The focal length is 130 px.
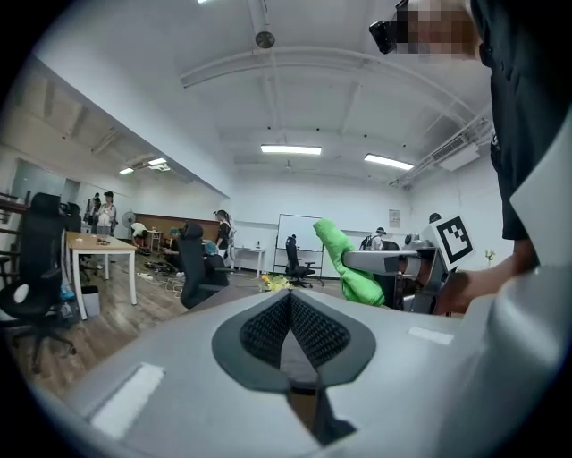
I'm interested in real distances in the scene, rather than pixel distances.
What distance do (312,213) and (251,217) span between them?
1.73 m

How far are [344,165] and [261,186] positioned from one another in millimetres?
2462

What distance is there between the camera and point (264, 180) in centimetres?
388.5

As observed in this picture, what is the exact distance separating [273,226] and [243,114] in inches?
111.68

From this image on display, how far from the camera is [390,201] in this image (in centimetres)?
363.6

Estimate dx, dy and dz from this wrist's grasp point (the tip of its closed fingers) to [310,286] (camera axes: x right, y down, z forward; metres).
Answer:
(0.497, 1.367, 2.786)

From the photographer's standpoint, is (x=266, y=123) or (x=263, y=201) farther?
(x=263, y=201)

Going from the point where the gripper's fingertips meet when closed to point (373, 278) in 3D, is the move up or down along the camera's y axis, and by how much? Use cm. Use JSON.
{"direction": "down", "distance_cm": 2.1}

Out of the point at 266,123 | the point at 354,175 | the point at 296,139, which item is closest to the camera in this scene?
the point at 266,123

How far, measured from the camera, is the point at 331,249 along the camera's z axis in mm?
191

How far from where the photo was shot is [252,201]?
3.83 metres

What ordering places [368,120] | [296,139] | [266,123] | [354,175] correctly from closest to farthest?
1. [368,120]
2. [266,123]
3. [296,139]
4. [354,175]

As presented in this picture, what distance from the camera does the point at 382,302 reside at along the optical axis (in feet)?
0.47

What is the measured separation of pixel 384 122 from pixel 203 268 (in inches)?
150.22

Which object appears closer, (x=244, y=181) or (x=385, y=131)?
(x=385, y=131)

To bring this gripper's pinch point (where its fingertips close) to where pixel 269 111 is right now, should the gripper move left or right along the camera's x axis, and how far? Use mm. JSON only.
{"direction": "left", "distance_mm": 373}

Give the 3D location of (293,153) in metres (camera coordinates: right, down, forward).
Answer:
(0.133, -1.843, 3.246)

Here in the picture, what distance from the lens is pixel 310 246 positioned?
3.40m

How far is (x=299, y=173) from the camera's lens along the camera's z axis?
386.0 cm

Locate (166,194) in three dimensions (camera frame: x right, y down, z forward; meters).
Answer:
(-4.540, -1.123, 3.959)

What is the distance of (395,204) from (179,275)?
243.52 inches

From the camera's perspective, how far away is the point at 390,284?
15.7cm

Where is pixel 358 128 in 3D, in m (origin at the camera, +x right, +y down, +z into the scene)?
(1.461, -2.003, 2.263)

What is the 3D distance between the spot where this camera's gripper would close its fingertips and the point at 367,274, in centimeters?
11.5

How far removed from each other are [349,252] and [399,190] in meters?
5.12

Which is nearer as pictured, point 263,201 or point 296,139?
point 296,139

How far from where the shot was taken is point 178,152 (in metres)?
1.71
